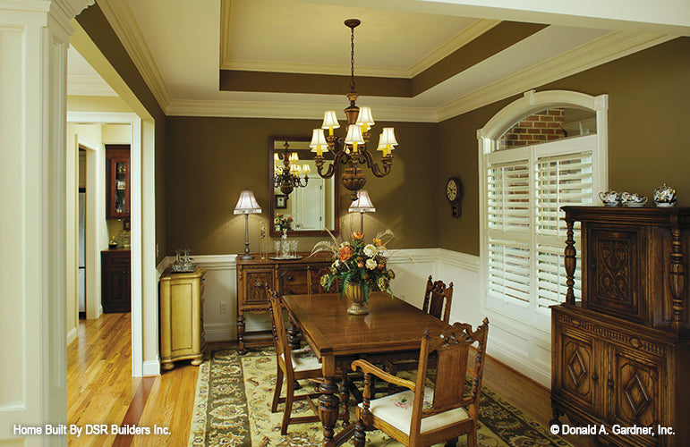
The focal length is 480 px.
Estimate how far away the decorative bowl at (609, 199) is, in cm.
296.3
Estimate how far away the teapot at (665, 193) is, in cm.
267.0
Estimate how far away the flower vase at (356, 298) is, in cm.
331.6
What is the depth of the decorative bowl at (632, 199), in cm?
285.5
